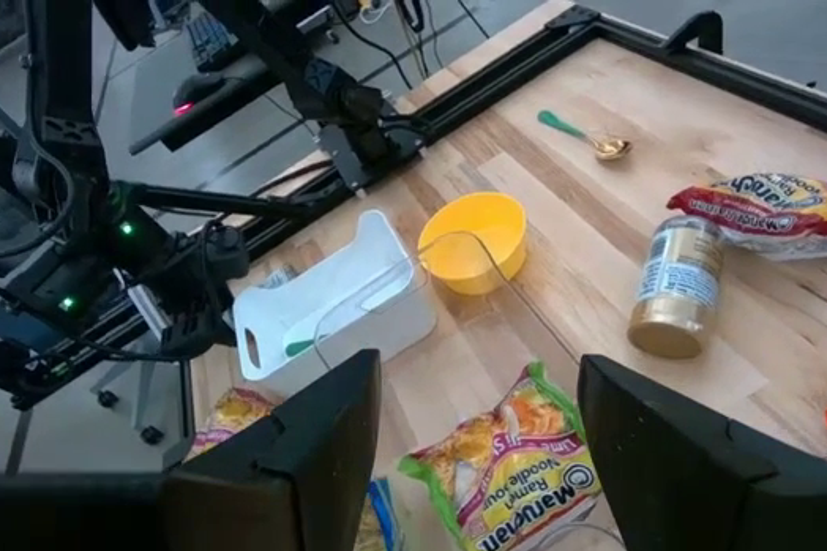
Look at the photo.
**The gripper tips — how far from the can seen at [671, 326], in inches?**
roughly 12.7 inches

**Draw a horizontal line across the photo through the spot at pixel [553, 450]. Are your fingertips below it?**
no

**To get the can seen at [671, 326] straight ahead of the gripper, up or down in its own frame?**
down

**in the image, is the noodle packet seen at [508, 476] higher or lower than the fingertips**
lower

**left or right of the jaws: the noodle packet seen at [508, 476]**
right

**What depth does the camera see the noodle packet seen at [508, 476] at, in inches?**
roughly 14.1 inches

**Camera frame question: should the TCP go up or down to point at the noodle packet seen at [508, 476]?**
down

